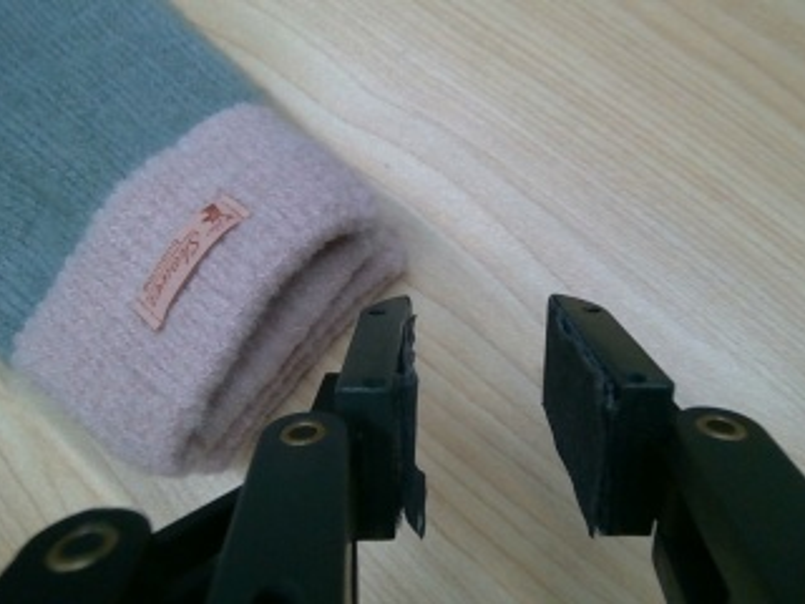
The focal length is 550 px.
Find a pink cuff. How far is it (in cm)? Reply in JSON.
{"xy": [205, 303], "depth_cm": 11.4}
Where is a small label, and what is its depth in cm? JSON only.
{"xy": [189, 257], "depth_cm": 11.6}
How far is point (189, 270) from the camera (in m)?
0.12
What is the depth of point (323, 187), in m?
0.12
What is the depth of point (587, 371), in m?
0.08
